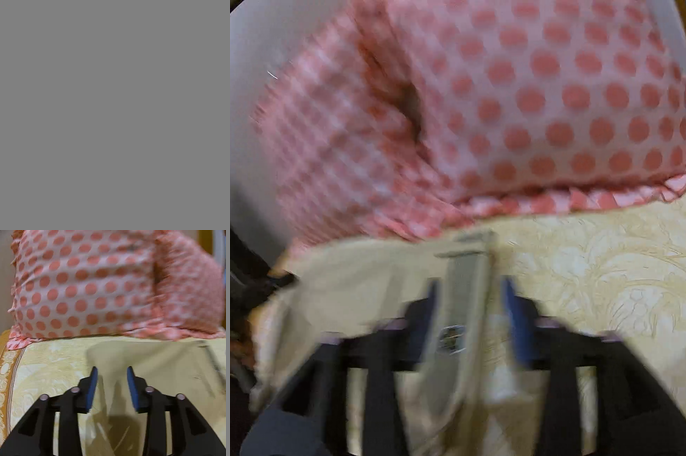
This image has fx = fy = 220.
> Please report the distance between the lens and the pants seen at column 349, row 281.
24.5 cm.
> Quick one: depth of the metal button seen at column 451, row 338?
14.9 cm.
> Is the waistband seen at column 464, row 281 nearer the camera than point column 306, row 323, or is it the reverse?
The waistband seen at column 464, row 281.
